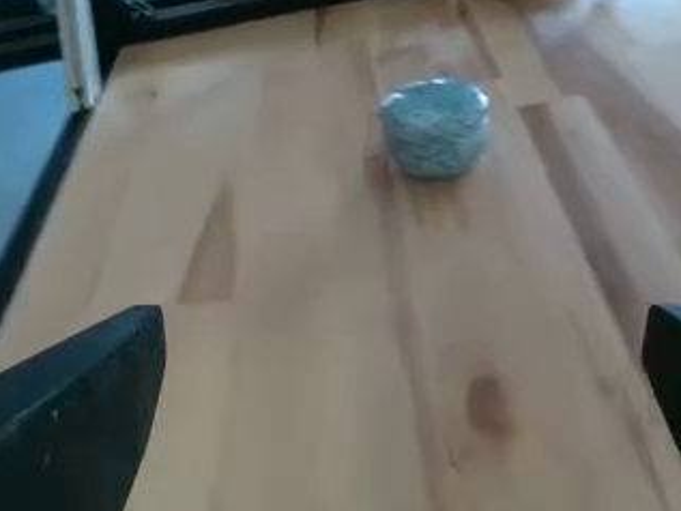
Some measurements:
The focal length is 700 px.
### I'd like to know the width of the pale blue patterned holder.
That'd be about 61 millimeters.

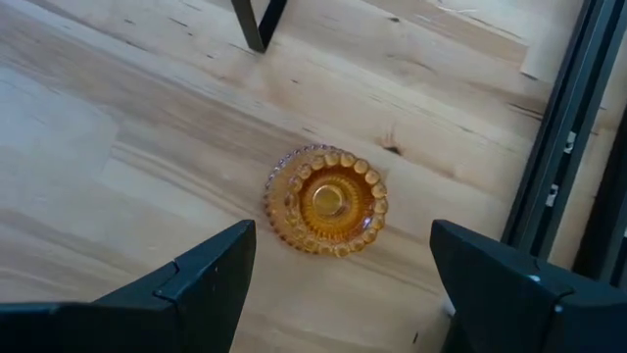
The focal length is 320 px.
### I'd like to know the width of the amber candle stick holder.
That'd be about 79 millimeters.

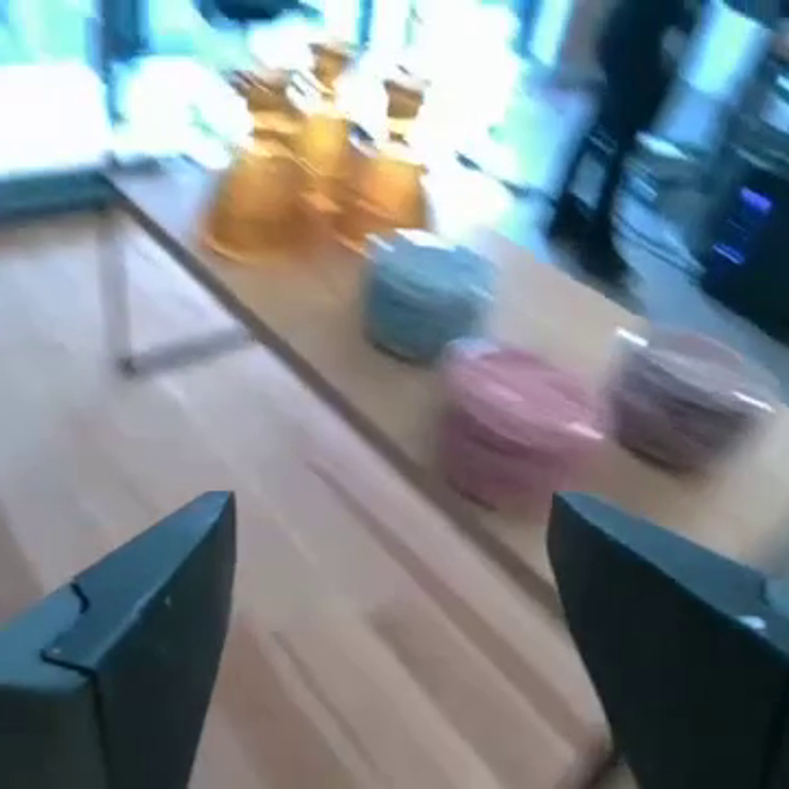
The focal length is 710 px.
### I'd like to know the width of the pink holder located at (522, 415).
That'd be about 55 millimeters.

